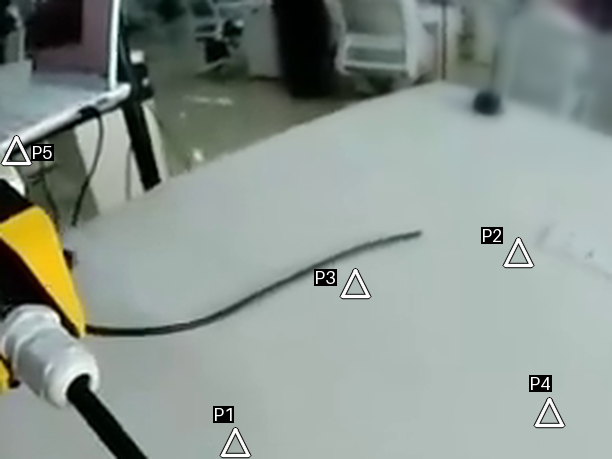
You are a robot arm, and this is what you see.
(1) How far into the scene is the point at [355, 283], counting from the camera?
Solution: approximately 440 mm
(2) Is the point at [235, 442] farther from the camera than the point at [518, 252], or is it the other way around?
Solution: the point at [518, 252]
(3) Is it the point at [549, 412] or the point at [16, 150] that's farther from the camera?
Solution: the point at [16, 150]
